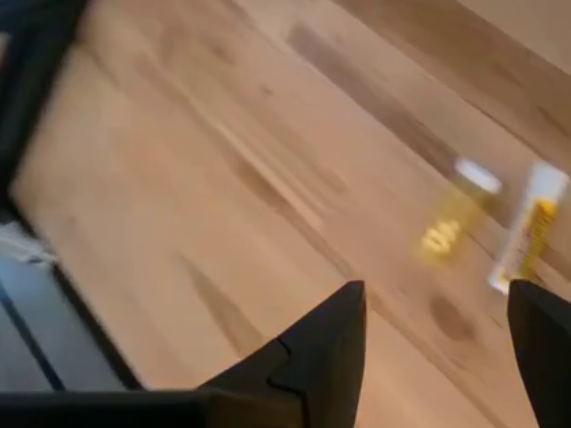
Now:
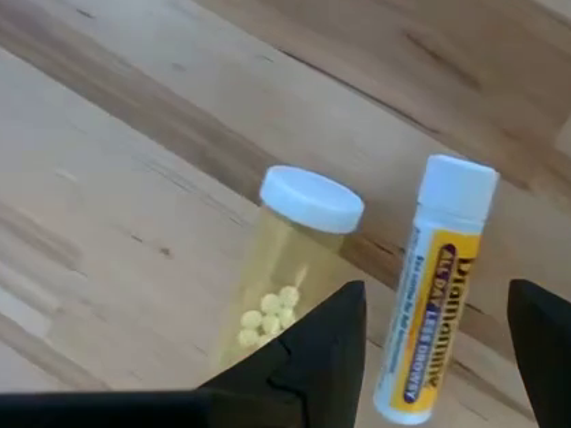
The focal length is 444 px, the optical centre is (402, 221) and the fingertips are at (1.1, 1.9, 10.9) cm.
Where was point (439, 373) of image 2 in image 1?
[524, 269]
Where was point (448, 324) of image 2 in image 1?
[533, 246]
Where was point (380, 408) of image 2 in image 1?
[491, 282]
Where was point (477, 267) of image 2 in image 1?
[553, 222]
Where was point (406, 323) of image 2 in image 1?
[512, 241]
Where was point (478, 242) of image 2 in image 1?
[556, 210]
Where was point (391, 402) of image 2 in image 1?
[498, 279]
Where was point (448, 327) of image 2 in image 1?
[533, 247]
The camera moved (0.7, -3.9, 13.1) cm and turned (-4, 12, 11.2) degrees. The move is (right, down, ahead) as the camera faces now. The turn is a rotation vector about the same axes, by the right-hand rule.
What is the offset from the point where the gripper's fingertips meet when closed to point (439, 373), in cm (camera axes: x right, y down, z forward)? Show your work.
In image 1: (524, 269)
Lens distortion: small
Corrected for the turn = (524, 269) rotated by (4, -12, -11.2) degrees = (432, 222)
Parallax in y = 222 - 373 = -151 px
Pixels from centre = 222 - 221 = 1 px
Depth = (focal length · move down - pixels from centre · move ahead) / parallax = (444 · (-3.9) - 1 · 13.1) / (-151) = (-1731.6 - 13.1) / (-151) = -1744.7 / (-151) = 11.6 cm
Right of the camera = (x - centre x) · depth / focal length = (439 - 402) · 11.6 / 444 = 1.0 cm
Down from the camera = (y - centre y) · depth / focal length = (373 - 221) · 11.6 / 444 = 4.0 cm
From the fingertips = (right, down, depth) - fingertips = (1.0, 4.0, 11.6) - (1.1, 1.9, 10.9) = (-0.1, 2.1, 0.7) cm
Would the fingertips close on that exact spot? no
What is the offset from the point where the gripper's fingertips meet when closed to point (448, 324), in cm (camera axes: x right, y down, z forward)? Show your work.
In image 1: (533, 246)
Lens distortion: small
Corrected for the turn = (533, 246) rotated by (4, -12, -11.2) degrees = (436, 199)
Parallax in y = 199 - 324 = -125 px
Pixels from centre = 199 - 221 = -22 px
Depth = (focal length · move down - pixels from centre · move ahead) / parallax = (444 · (-3.9) - (-22) · 13.1) / (-125) = (-1731.6 - (-288.2)) / (-125) = -1443.4 / (-125) = 11.5 cm
Right of the camera = (x - centre x) · depth / focal length = (448 - 402) · 11.5 / 444 = 1.2 cm
Down from the camera = (y - centre y) · depth / focal length = (324 - 221) · 11.5 / 444 = 2.7 cm
From the fingertips = (right, down, depth) - fingertips = (1.2, 2.7, 11.5) - (1.1, 1.9, 10.9) = (0.1, 0.8, 0.6) cm
Would the fingertips close on that exact spot? yes
